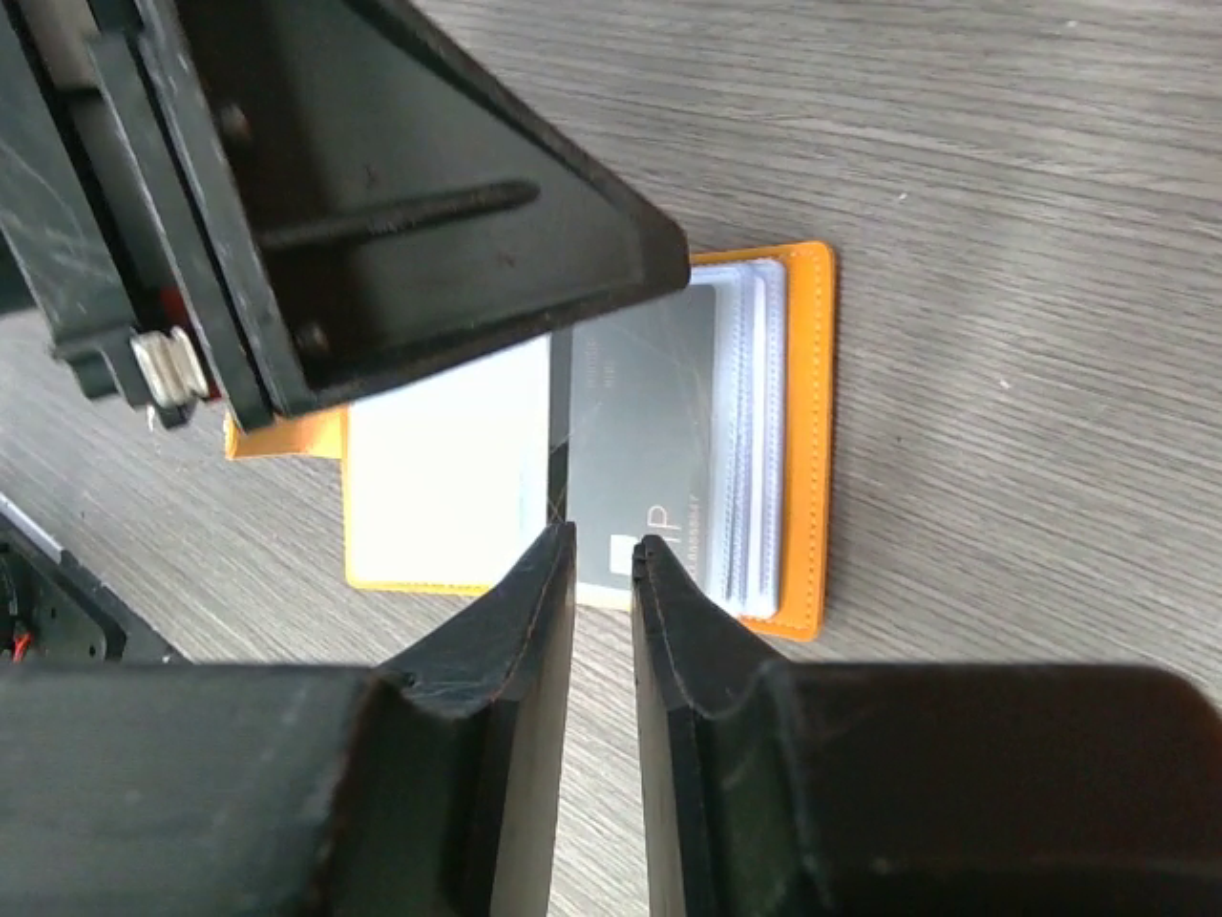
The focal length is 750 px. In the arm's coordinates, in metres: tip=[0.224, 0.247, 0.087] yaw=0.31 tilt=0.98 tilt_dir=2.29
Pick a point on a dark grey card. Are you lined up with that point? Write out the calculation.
Dark grey card: pixel (642, 362)
Spot straight below the gripper: (713, 525)
Offset right in the image ~ -0.023 m
Offset up in the image ~ 0.045 m
Image right, in the arm's axes = (cos(yaw), sin(yaw)) = (cos(0.31), sin(0.31)) = (0.952, 0.305)
Image up, in the arm's axes = (-sin(yaw), cos(yaw)) = (-0.305, 0.952)
Move = offset right * image right + offset up * image up = -0.023 * (0.952, 0.305) + 0.045 * (-0.305, 0.952) = (-0.036, 0.036) m
Goal = tip + move = (0.224, 0.247) + (-0.036, 0.036) = (0.188, 0.283) m
Length of the move = sqrt((-0.036)**2 + 0.036**2) = 0.051 m
Lined up (within 0.02 m)? 0.051 >= 0.02, so no
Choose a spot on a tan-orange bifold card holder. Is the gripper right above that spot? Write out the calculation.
Tan-orange bifold card holder: pixel (319, 434)
Spot straight below the gripper: (713, 525)
Offset right in the image ~ -0.132 m
Offset up in the image ~ 0.024 m
Image right, in the arm's axes = (cos(yaw), sin(yaw)) = (cos(0.31), sin(0.31)) = (0.952, 0.305)
Image up, in the arm's axes = (-sin(yaw), cos(yaw)) = (-0.305, 0.952)
Move = offset right * image right + offset up * image up = -0.132 * (0.952, 0.305) + 0.024 * (-0.305, 0.952) = (-0.133, -0.017) m
Goal = tip + move = (0.224, 0.247) + (-0.133, -0.017) = (0.091, 0.230) m
Length of the move = sqrt((-0.133)**2 + (-0.017)**2) = 0.134 m
Lined up (within 0.02 m)? 0.134 >= 0.02, so no
